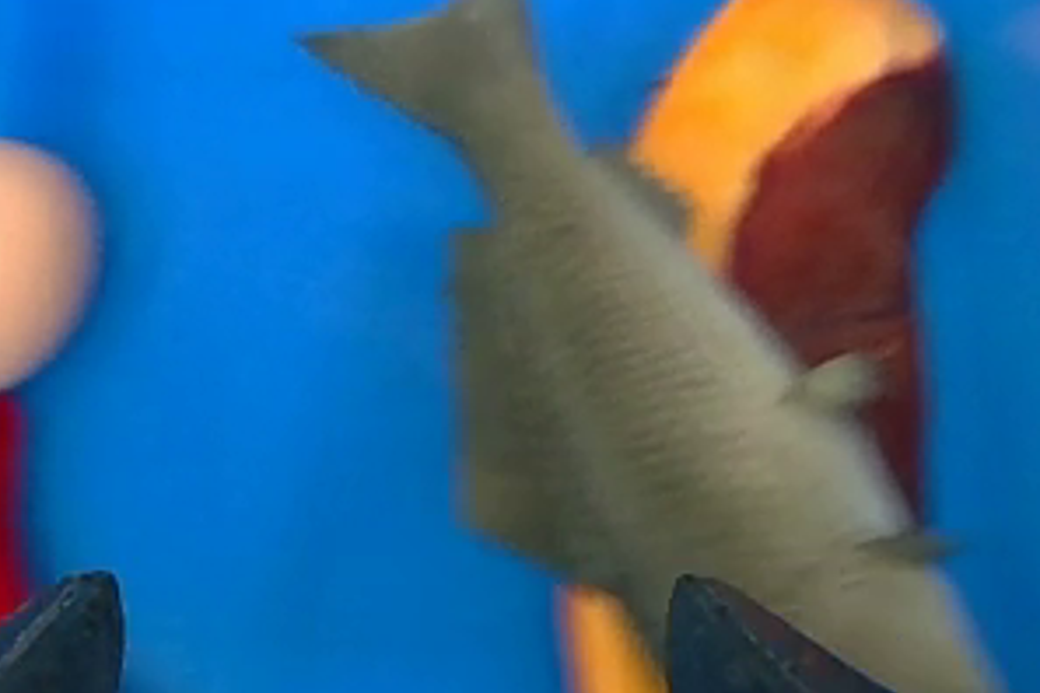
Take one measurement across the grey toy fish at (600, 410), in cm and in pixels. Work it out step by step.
Real span: about 6.8 cm
Opposite edges: (462, 469), (775, 337)
Span in the image = sqrt((775 - 462)^2 + (469 - 337)^2) = 340 px
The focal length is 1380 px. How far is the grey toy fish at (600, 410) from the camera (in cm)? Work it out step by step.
Depth = focal length * real span / span in the image = 1380 * 6.8 / 340 = 27.6 cm
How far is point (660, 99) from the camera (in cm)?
31.6
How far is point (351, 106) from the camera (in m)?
0.351
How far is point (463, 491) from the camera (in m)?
0.285
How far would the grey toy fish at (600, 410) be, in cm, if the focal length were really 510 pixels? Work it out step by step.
Depth = focal length * real span / span in the image = 510 * 6.8 / 340 = 10.2 cm
